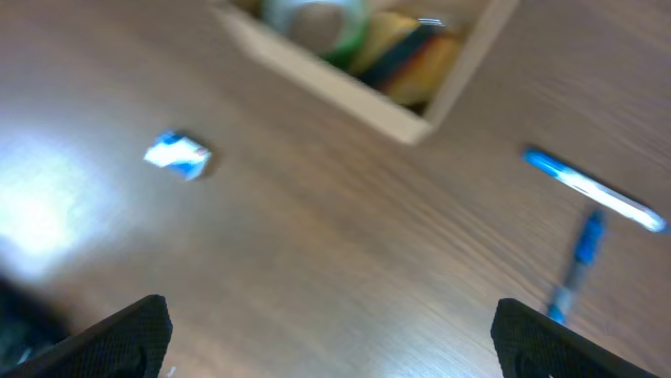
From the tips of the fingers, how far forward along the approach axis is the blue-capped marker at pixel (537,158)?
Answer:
0.241 metres.
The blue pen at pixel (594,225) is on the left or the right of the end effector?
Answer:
Right.
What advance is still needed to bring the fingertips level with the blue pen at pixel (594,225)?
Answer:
0.214 metres.
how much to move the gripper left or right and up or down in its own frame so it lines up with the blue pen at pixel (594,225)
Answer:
Right: 0.255 metres / down: 0.098 metres.
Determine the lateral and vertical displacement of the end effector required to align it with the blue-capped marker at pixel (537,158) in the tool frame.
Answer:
Right: 0.198 metres / down: 0.039 metres.
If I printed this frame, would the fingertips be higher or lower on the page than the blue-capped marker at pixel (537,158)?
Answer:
Lower.
